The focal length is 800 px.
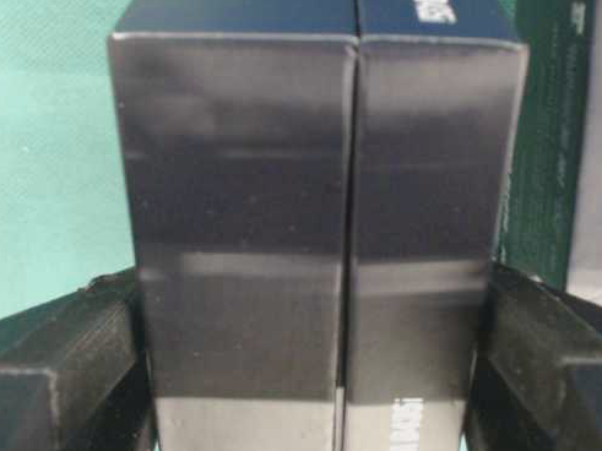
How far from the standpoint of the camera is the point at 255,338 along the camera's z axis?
122mm

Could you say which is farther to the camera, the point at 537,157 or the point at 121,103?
the point at 537,157

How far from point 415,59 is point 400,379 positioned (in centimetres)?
5.3

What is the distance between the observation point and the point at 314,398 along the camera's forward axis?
0.13m

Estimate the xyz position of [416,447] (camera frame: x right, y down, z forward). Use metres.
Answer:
(0.020, 0.038, 0.134)

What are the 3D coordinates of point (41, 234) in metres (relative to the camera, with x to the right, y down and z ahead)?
(-0.083, 0.003, 0.257)

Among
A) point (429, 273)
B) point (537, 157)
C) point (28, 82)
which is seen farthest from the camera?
point (28, 82)

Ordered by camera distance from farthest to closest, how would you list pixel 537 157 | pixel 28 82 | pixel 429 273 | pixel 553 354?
pixel 28 82 → pixel 537 157 → pixel 429 273 → pixel 553 354

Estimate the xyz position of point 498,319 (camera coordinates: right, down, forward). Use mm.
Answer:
(30, 14, 119)

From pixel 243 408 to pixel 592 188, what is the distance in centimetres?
6.9

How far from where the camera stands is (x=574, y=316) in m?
0.11

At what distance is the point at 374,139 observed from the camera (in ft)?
0.34

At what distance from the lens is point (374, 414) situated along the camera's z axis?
0.428 feet

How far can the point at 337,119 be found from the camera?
0.10m

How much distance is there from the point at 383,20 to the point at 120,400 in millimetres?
75

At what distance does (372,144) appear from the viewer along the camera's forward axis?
105 millimetres

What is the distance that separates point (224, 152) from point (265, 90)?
10 mm

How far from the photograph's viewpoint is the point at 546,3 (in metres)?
0.16

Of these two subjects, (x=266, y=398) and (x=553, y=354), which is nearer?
(x=553, y=354)

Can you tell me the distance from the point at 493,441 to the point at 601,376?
45 mm

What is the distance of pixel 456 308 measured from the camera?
120mm

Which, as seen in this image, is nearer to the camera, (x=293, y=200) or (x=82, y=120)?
(x=293, y=200)
